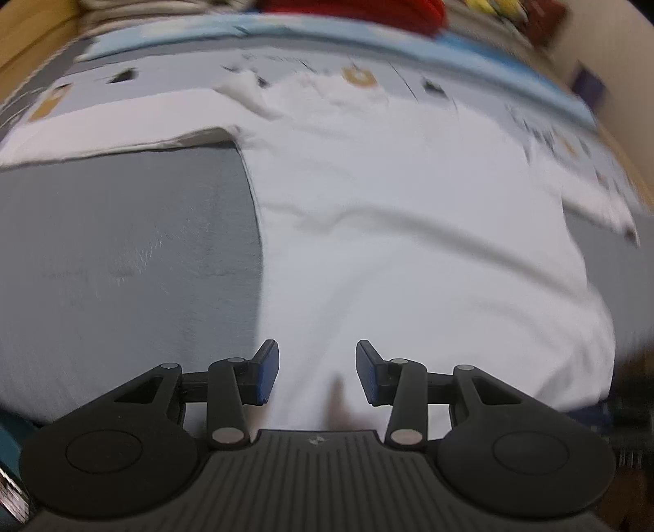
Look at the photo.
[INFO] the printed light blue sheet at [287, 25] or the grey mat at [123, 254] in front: grey mat
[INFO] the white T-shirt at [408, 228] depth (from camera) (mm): 296
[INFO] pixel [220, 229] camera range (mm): 262
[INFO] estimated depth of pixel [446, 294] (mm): 264
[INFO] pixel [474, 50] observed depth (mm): 805
